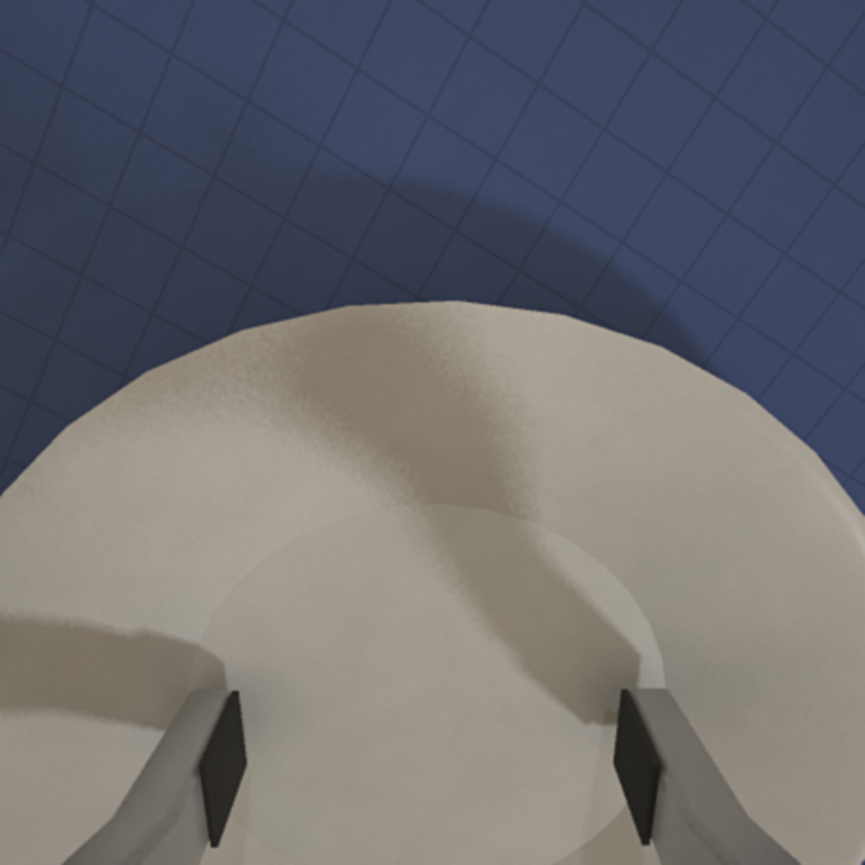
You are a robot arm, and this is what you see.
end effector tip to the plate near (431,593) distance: 2.8 cm
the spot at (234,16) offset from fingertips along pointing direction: 0.8 cm
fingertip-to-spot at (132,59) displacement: 4.6 cm left, then 12.1 cm up, then 0.8 cm forward
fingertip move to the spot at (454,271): 0.4 cm right, then 8.9 cm up, then 0.9 cm forward
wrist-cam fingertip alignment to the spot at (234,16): 3.0 cm left, then 12.6 cm up
